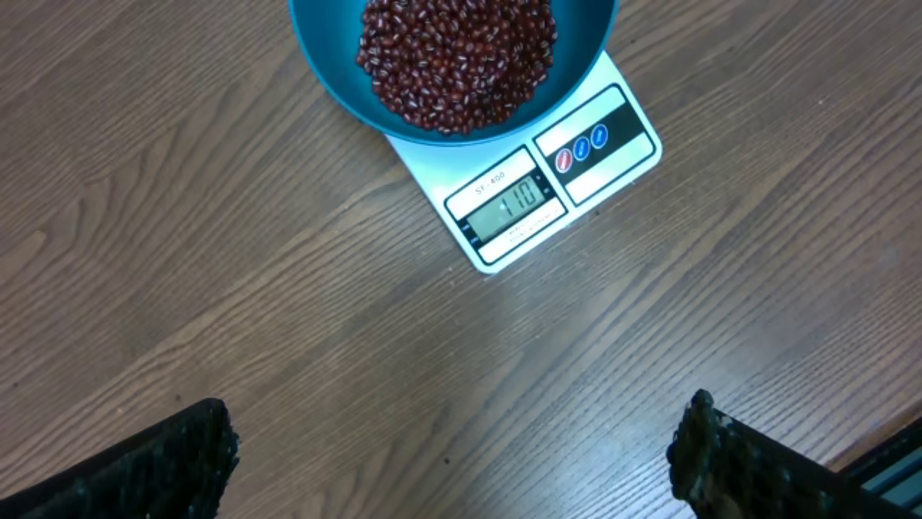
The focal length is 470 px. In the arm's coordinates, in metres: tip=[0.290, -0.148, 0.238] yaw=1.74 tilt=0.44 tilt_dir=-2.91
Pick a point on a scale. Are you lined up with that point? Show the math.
Scale: at (555, 183)
Where the gripper would land: (470, 302)
Error right in the image ≈ 0.057 m
Error up in the image ≈ 0.084 m
Image right, in the arm's axes = (cos(yaw), sin(yaw)) = (cos(1.74), sin(1.74)) = (-0.168, 0.986)
Image up, in the arm's axes = (-sin(yaw), cos(yaw)) = (-0.986, -0.168)
Move = error right * image right + error up * image up = 0.057 * (-0.168, 0.986) + 0.084 * (-0.986, -0.168) = (-0.092, 0.042) m
New position = tip + move = (0.290, -0.148) + (-0.092, 0.042) = (0.198, -0.106) m
Distance to move = sqrt((-0.092)^2 + 0.042^2) = 0.101 m
Lined up (within 0.02 m)? 0.101 >= 0.02, so no
